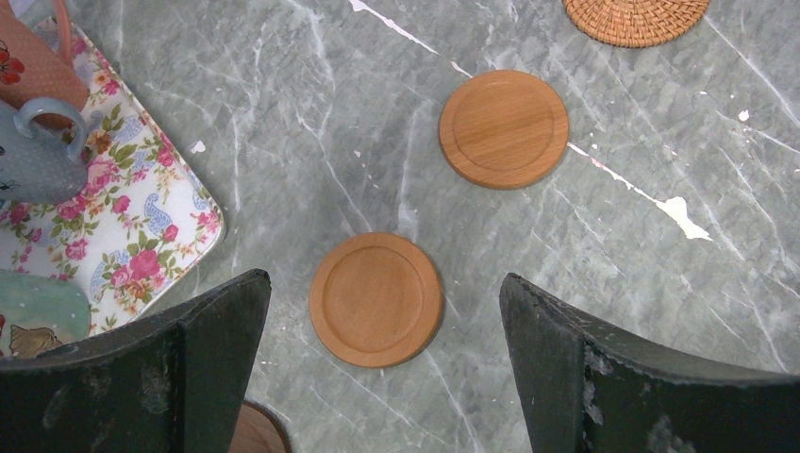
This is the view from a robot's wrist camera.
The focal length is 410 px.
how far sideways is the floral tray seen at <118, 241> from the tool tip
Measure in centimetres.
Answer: Best guess: 21.7cm left.
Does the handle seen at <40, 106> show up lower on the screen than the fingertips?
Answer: No.
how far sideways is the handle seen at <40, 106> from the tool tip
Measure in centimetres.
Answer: Best guess: 23.8cm left.
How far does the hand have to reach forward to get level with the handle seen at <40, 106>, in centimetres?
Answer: 15.3cm in the pointing direction.
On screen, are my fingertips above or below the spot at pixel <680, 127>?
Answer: In the shot, the fingertips are below the spot at pixel <680, 127>.
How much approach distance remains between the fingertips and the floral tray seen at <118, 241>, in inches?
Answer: 4.4in along the approach axis.
